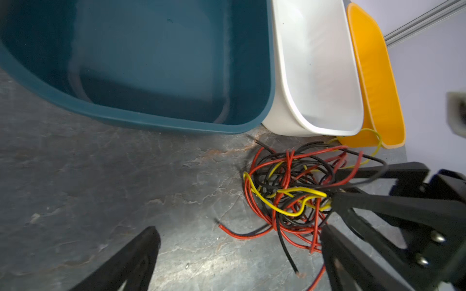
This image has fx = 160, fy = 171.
- I want a half-size crop that excludes the part of the teal bin at pixel (156, 65). Which half do I discard, right or left?
= left
- Would turning the camera to the left make the yellow bin at pixel (384, 119) drift toward the edge of the frame?
= yes
